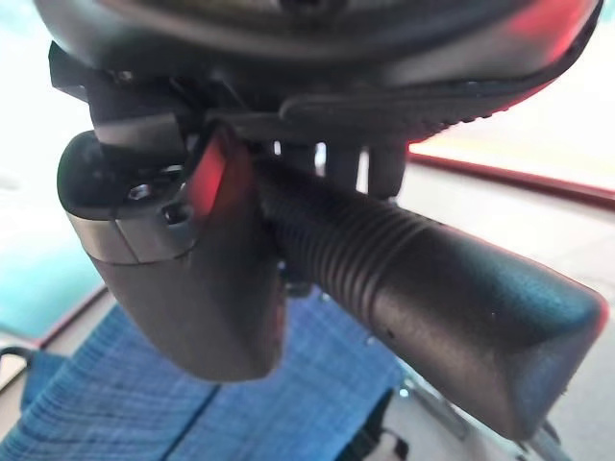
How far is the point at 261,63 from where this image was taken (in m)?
0.053

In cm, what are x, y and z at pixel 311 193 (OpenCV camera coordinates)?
(0.1, -1.3, 8.0)

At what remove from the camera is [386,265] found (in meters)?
0.063

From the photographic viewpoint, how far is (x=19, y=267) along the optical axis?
1115 millimetres

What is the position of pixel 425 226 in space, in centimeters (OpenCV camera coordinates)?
(2.6, -0.3, 6.4)

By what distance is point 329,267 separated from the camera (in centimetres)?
7.2

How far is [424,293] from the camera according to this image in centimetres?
5.9

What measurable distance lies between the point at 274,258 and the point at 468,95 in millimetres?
60

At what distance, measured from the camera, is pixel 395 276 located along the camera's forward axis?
0.203ft

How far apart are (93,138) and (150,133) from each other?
0.065ft

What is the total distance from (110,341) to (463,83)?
0.277 m

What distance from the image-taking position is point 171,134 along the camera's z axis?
0.197 feet

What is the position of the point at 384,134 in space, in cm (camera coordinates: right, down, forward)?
(1.8, -2.5, 6.7)

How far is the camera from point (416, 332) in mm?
61

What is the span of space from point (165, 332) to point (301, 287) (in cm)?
3.9

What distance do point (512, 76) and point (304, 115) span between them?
4.1cm

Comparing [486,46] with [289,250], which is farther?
[289,250]

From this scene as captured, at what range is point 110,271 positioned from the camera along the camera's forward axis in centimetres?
6.5

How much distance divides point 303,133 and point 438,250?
0.132 feet
